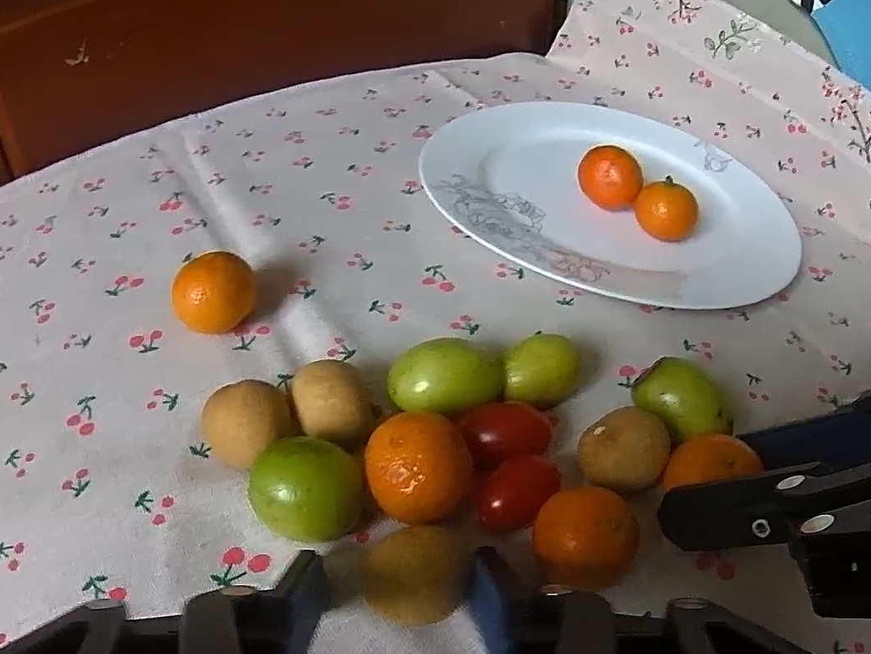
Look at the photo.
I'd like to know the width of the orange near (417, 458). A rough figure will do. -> 3 centimetres
